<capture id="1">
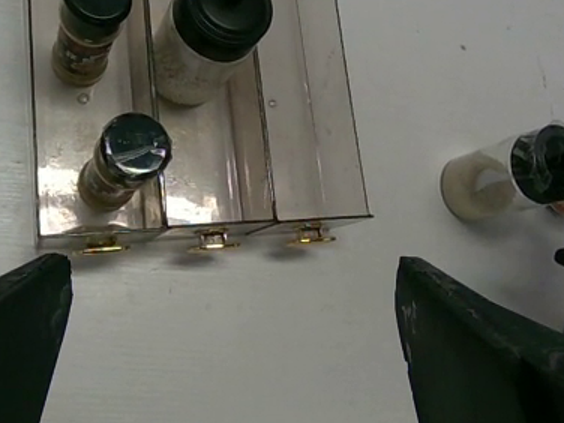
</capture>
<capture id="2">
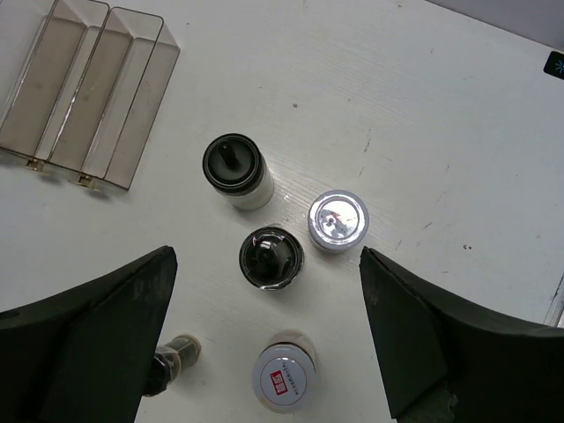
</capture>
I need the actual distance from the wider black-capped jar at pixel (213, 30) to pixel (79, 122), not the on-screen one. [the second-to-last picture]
My estimate is 0.136 m.
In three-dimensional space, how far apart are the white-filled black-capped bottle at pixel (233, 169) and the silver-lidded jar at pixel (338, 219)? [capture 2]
It comes to 0.116 m.
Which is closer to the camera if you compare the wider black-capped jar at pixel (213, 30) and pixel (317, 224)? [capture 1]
That's the wider black-capped jar at pixel (213, 30).
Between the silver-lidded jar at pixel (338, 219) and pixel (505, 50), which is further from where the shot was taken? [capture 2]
I think pixel (505, 50).
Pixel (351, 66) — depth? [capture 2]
It's roughly 0.472 m from the lens.
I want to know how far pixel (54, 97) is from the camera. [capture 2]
That's 0.505 m.
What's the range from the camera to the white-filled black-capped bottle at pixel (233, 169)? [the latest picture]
0.347 m or so.
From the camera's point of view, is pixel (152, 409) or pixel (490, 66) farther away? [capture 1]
Pixel (490, 66) is further.
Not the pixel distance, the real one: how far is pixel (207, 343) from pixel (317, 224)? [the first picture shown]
~0.122 m
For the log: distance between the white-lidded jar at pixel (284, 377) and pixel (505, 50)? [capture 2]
Somewhere around 0.496 m.
